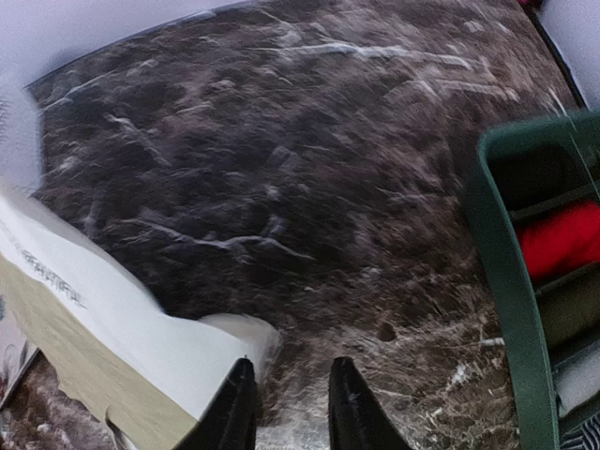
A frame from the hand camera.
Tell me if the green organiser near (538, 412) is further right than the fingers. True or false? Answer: true
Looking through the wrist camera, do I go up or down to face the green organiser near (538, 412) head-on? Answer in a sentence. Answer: To point right at the green organiser near (538, 412), the image-frame shift for the gripper is down.
